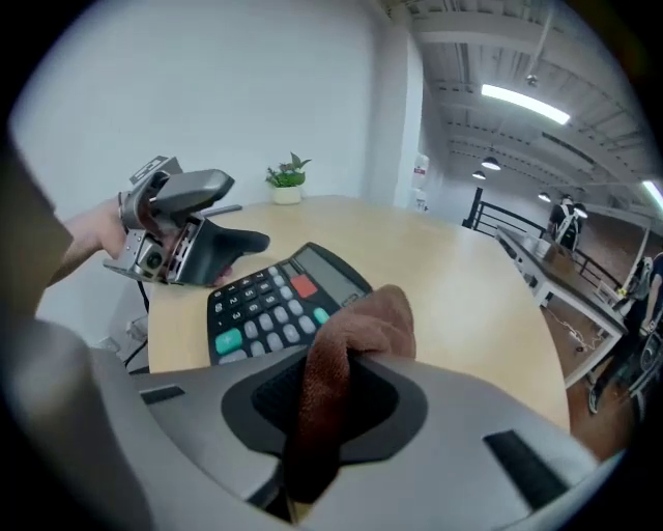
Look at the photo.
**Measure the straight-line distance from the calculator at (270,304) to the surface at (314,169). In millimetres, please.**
Somewhere around 944 mm.

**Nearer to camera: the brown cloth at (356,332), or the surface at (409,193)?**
It's the brown cloth at (356,332).

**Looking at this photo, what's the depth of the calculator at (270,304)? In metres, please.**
Maybe 0.148 m.

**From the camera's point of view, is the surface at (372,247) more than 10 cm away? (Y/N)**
Y

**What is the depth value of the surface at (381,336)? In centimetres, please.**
Approximately 9.5 cm.

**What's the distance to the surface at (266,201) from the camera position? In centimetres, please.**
It's roughly 72.2 cm from the lens.

